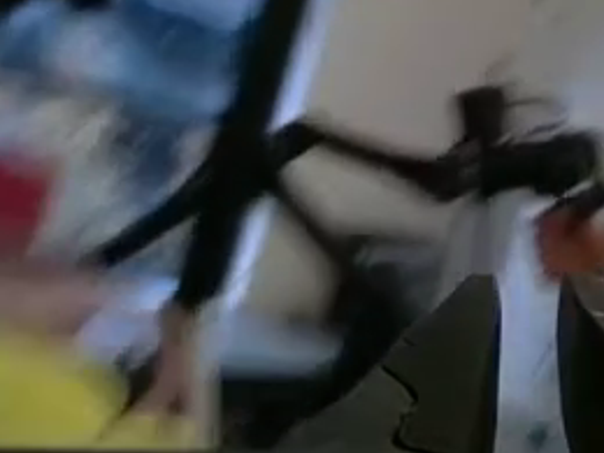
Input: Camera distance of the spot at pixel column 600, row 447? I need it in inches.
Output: 3.3 in
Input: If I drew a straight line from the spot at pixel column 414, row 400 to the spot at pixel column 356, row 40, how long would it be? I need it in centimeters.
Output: 290.4 cm
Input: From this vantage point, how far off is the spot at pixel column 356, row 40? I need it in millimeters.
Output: 2873 mm
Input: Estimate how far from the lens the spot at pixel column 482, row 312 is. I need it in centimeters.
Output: 8.9 cm
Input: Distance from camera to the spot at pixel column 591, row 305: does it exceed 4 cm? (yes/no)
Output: yes
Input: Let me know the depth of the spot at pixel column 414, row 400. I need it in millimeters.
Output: 69 mm
